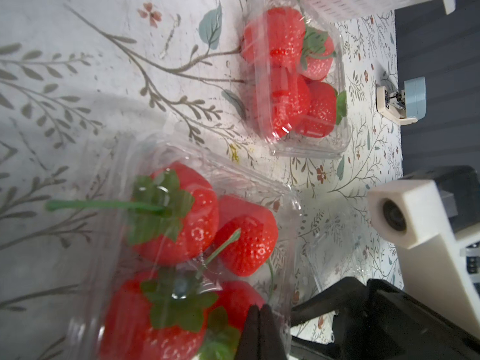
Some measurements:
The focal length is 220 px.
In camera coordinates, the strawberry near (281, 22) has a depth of 5 inches.
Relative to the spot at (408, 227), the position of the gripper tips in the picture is lower.
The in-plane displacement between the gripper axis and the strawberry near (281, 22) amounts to 1 inch to the right and 5 inches up.
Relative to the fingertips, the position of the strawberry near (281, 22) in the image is higher.
